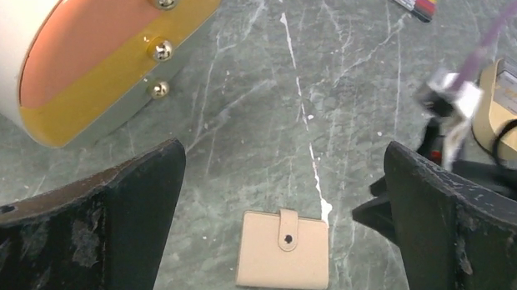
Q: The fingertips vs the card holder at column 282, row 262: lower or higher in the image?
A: higher
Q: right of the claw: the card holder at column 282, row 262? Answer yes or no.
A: no
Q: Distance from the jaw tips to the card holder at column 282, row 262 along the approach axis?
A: 0.03 m
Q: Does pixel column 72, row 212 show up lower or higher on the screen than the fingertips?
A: lower
